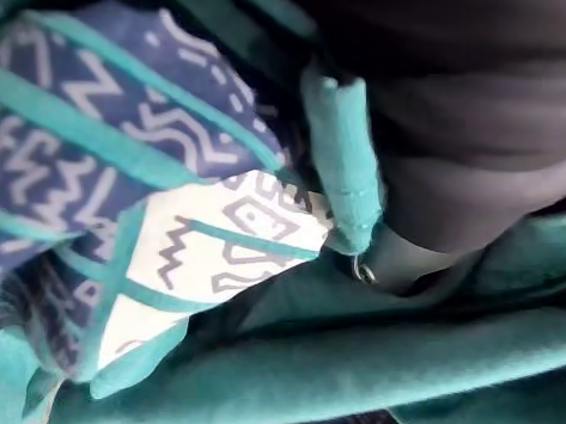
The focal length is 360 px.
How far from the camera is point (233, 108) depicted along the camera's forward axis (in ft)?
0.218

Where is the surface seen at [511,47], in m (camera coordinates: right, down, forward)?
(0.034, -0.025, 0.049)

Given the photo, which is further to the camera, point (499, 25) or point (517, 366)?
point (517, 366)

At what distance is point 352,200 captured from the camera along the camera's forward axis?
6.5 centimetres

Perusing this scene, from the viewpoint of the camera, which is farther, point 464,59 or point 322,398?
point 322,398

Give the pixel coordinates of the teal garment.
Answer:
[287, 356]

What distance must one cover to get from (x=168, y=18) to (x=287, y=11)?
0.020 metres

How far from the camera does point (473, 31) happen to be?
0.166ft

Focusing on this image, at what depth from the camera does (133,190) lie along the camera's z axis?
0.066 meters

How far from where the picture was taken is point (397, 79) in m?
0.061

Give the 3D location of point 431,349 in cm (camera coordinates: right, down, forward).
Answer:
(3.5, 3.2, 8.2)

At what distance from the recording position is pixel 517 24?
0.047 meters

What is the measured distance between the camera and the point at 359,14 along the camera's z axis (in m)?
0.059

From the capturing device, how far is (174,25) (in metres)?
0.062

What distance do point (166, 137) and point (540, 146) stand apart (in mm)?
67

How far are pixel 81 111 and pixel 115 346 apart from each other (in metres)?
0.040
